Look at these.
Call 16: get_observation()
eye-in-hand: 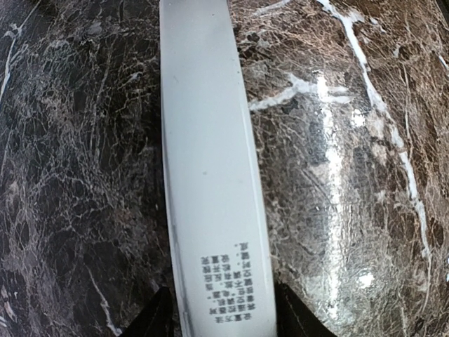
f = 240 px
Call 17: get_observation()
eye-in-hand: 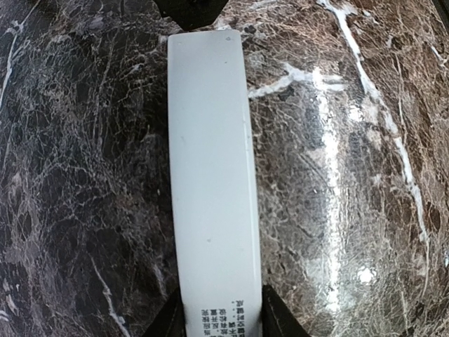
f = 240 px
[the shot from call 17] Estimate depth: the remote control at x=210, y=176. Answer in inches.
3.1 inches
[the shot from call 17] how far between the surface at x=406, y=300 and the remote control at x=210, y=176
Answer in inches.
5.1 inches
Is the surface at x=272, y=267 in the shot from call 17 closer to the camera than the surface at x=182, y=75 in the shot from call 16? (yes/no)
no
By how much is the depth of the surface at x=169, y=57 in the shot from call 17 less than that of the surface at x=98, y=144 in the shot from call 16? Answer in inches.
1.0 inches
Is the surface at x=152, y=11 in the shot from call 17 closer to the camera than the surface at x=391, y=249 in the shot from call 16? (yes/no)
no
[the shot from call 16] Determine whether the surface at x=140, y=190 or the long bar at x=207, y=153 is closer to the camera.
the long bar at x=207, y=153
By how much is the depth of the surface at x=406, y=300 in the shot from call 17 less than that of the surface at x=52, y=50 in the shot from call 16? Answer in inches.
1.0 inches
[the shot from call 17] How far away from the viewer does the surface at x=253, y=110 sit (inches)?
4.1 inches
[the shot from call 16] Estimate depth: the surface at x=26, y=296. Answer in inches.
4.1 inches
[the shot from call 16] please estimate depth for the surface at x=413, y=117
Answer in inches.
3.8 inches
